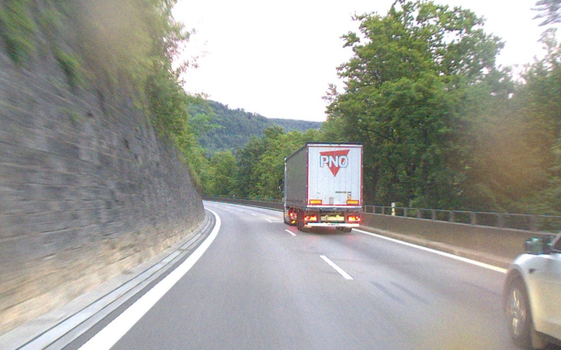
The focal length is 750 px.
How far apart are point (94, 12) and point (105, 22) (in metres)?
0.56

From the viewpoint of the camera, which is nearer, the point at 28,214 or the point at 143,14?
the point at 28,214

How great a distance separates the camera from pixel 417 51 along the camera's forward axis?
62.4 metres

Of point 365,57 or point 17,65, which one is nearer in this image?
point 17,65

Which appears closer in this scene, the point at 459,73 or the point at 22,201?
the point at 22,201

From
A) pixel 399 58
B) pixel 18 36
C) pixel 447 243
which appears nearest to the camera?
pixel 18 36

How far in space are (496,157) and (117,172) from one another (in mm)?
36208

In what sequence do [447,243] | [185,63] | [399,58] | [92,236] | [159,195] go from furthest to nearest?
[399,58] > [185,63] > [447,243] > [159,195] > [92,236]

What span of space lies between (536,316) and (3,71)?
7270mm

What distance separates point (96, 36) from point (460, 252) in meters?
11.7

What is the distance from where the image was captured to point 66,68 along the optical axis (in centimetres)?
1382

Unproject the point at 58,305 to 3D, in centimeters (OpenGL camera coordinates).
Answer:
(-294, -165, -980)

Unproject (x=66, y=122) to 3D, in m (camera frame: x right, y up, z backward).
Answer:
(-3.72, 0.88, -12.99)

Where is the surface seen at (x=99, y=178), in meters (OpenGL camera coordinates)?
(-3.52, -0.07, -14.46)

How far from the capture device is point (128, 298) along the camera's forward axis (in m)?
11.4

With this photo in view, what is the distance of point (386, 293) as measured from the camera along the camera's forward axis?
12348 mm

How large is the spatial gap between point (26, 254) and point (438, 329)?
509cm

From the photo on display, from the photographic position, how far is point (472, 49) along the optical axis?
61.2m

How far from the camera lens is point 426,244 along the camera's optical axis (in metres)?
25.8

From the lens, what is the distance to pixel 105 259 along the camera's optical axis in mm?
13374

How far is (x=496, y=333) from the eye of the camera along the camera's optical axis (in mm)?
8734

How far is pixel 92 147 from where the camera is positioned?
14.6 metres

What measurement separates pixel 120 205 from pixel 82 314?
21.3 feet
